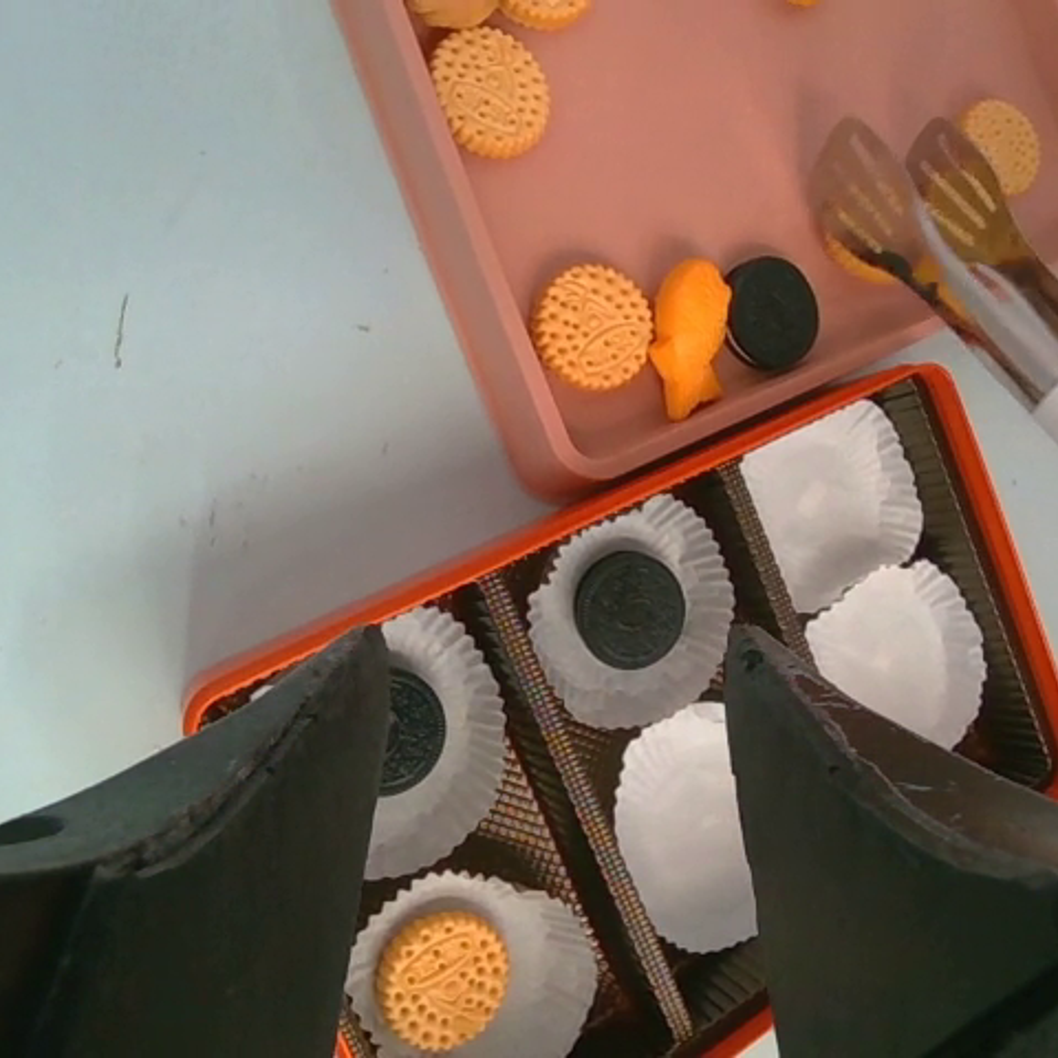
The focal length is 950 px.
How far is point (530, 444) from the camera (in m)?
0.355
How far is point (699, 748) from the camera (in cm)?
38.9
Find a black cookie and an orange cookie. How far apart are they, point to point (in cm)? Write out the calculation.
Black cookie: at (627, 596), depth ≈ 37.7 cm
Orange cookie: at (596, 309), depth ≈ 36.0 cm
Offset in the image plane ≈ 11.1 cm
Depth offset = 37.7 − 36.0 = 1.7 cm
Total distance = √(offset in the image plane² + depth offset²) = √(11.1² + 1.7²) = 11.2 cm
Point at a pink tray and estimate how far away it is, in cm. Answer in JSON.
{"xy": [706, 87], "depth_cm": 40.1}
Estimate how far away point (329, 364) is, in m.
0.351
